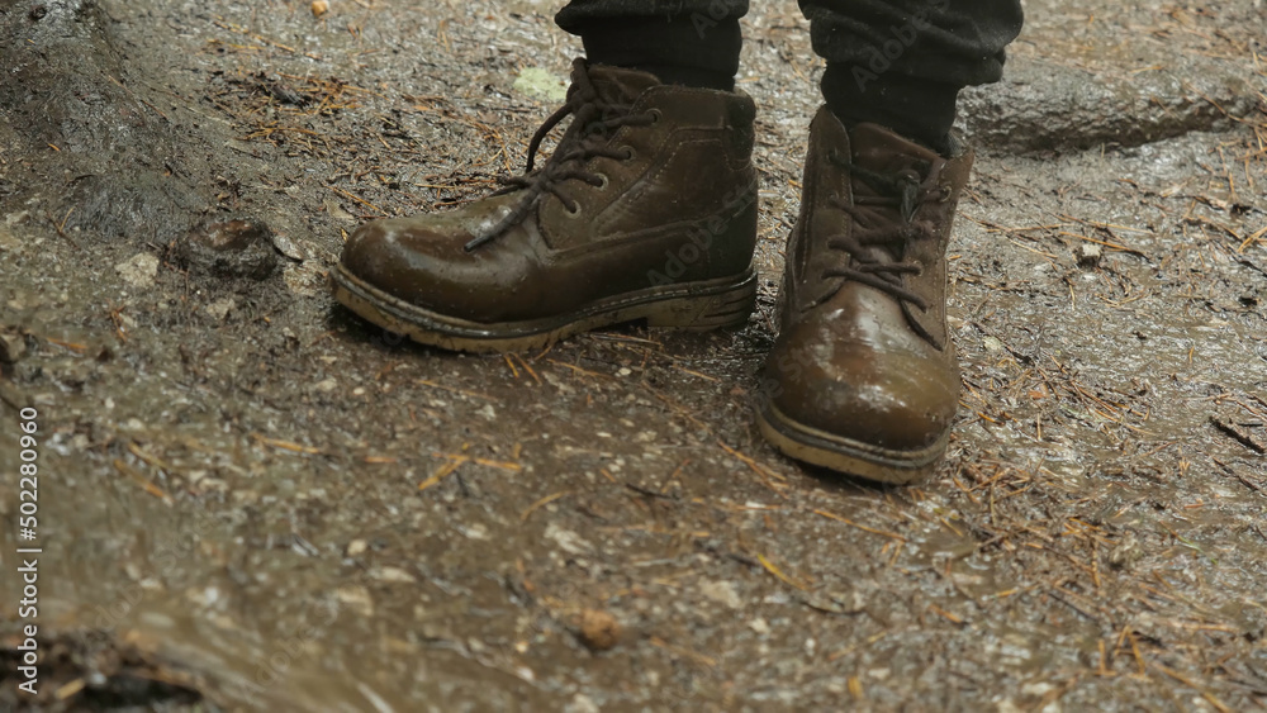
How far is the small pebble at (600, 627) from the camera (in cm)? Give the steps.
Endpoints: (575, 631), (620, 630)
Real size ~ 2.5 cm
Apparent size = sqrt((620 - 575)**2 + (631 - 630)**2) = 45 px
Focal length ~ 2580 px
Distance from the camera = focal length * real size / apparent size = 2580 * 2.5 / 45 = 143.3 cm
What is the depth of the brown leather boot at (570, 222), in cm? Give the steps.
Endpoints: (330, 272), (757, 224)
Real size ~ 27.2 cm
Apparent size = sqrt((757 - 330)**2 + (272 - 224)**2) = 430 px
Distance from the camera = focal length * real size / apparent size = 2580 * 27.2 / 430 = 163.2 cm
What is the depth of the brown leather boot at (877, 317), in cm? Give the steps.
Endpoints: (905, 137), (841, 473)
Real size ~ 21.4 cm
Apparent size = sqrt((905 - 841)**2 + (473 - 137)**2) = 342 px
Distance from the camera = focal length * real size / apparent size = 2580 * 21.4 / 342 = 161.4 cm
